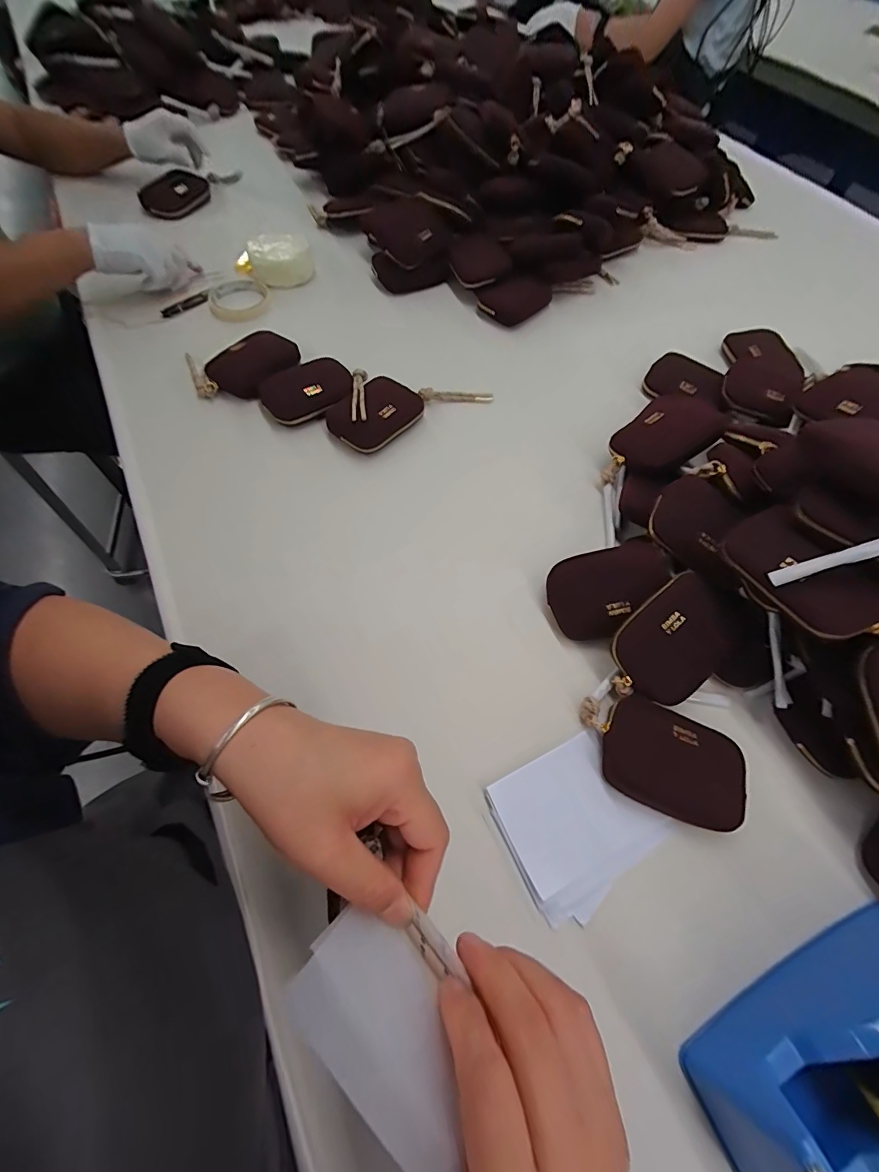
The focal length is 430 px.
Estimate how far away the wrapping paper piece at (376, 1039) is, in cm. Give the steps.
Endpoints: (417, 912), (419, 1171)
Physical span: about 10.7 cm
Span in pixels = sqrt((419 - 417)^2 + (1171 - 912)^2) = 259 px
Depth = focal length * physical span / span in pixels = 430 * 10.7 / 259 = 17.8 cm
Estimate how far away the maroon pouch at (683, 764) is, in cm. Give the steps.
Endpoints: (602, 734), (746, 800)
Physical span: about 13.5 cm
Span in pixels = sqrt((746 - 602)^2 + (800 - 734)^2) = 158 px
Depth = focal length * physical span / span in pixels = 430 * 13.5 / 158 = 36.7 cm
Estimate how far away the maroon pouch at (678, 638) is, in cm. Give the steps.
Endpoints: (634, 691), (737, 597)
Physical span: about 12.7 cm
Span in pixels = sqrt((737 - 634)^2 + (691 - 597)^2) = 139 px
Depth = focal length * physical span / span in pixels = 430 * 12.7 / 139 = 39.3 cm
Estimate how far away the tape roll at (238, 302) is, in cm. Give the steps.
Endpoints: (207, 300), (269, 300)
Physical span: about 9.4 cm
Span in pixels = 269 - 207 = 62 px
Depth = focal length * physical span / span in pixels = 430 * 9.4 / 62 = 65.2 cm
